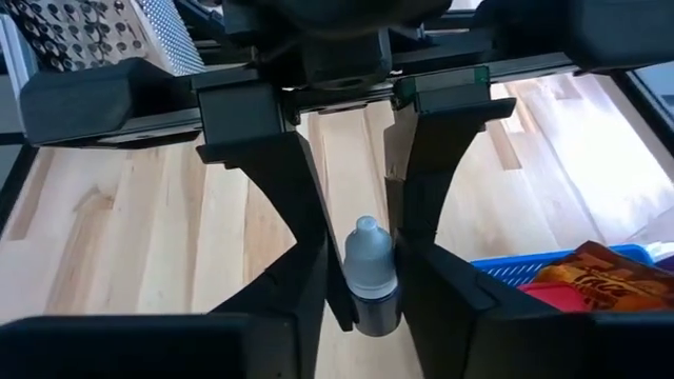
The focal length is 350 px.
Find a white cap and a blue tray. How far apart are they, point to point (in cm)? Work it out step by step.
White cap: at (369, 261), depth ≈ 10.5 cm
Blue tray: at (513, 268), depth ≈ 26.5 cm
Offset across the image ≈ 13.4 cm
Depth offset = 26.5 - 10.5 = 16.0 cm
Total distance = √(offset across the image² + depth offset²) = √(13.4² + 16.0²) = 20.9 cm
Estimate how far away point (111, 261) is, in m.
0.316
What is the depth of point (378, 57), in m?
0.090
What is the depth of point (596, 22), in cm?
8.5
